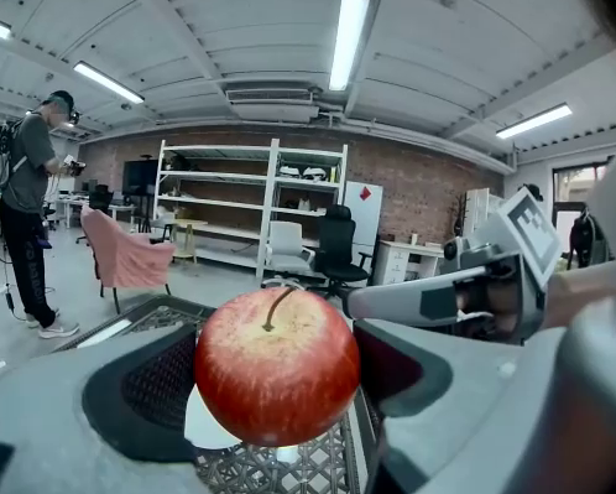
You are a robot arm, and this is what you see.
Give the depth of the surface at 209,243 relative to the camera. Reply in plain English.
The surface at 209,243 sits about 328 centimetres away.

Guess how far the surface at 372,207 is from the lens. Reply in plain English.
Roughly 263 centimetres from the viewpoint.

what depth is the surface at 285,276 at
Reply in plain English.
It's about 266 centimetres away.

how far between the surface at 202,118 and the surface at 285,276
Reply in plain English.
Looks like 342 centimetres.

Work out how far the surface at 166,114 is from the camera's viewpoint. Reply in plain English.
Close to 281 centimetres.

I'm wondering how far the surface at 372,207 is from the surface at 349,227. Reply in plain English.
They're about 52 centimetres apart.

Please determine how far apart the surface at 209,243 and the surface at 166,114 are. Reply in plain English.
Straight line: 314 centimetres.

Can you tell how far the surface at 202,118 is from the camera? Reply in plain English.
Depth: 281 centimetres.

